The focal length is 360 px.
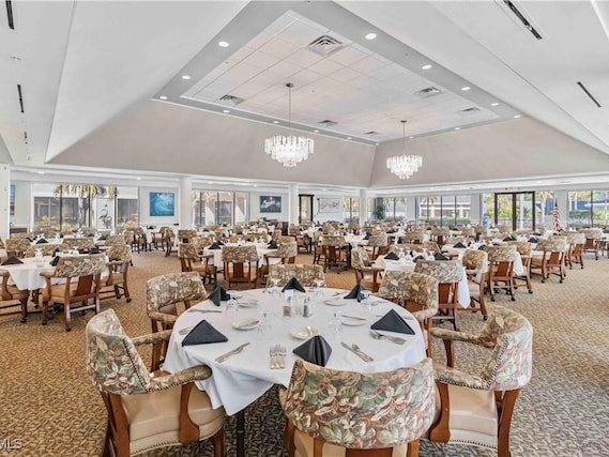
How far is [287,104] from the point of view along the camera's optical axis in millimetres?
9114

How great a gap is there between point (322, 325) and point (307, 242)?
10.8m

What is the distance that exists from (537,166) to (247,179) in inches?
397

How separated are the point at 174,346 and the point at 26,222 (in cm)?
1667

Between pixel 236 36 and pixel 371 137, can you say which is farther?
pixel 371 137

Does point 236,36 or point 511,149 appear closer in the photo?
point 236,36

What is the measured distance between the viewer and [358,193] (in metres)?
22.7

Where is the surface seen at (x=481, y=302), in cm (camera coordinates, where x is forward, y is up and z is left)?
(531, -108, -256)

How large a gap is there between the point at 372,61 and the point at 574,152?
8289mm

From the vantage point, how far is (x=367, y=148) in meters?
14.8

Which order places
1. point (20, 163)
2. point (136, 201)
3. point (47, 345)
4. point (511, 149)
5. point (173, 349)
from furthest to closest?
point (136, 201), point (511, 149), point (20, 163), point (47, 345), point (173, 349)

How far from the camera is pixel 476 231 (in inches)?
598

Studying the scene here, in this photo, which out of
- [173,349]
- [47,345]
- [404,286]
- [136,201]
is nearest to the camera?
[173,349]

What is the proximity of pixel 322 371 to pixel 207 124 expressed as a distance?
32.2ft

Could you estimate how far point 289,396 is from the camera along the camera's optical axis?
4.77ft

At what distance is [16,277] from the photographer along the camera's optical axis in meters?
4.79

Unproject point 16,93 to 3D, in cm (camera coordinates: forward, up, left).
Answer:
(412, 161, 343)

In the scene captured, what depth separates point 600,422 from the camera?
280 cm

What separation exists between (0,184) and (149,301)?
11.0 m

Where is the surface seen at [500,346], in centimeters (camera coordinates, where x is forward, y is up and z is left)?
(185, -60, -99)

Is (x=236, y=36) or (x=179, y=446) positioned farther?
(x=236, y=36)

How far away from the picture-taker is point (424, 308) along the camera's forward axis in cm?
324

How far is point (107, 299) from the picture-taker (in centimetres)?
620
